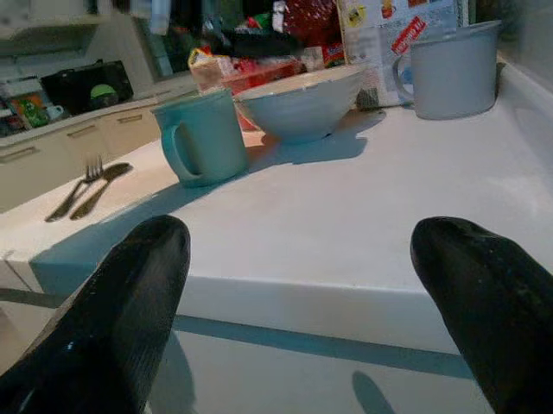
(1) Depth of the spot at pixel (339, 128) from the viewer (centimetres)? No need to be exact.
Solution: 42 centimetres, roughly.
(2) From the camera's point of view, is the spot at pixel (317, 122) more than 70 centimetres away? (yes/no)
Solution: no
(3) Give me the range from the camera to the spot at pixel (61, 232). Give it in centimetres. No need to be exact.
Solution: Maybe 35 centimetres.
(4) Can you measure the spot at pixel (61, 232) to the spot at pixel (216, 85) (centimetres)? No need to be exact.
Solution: roughly 36 centimetres
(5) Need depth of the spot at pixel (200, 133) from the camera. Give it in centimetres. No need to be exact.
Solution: The depth is 33 centimetres.
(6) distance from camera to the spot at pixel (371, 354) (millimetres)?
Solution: The spot at pixel (371, 354) sits about 181 millimetres away.
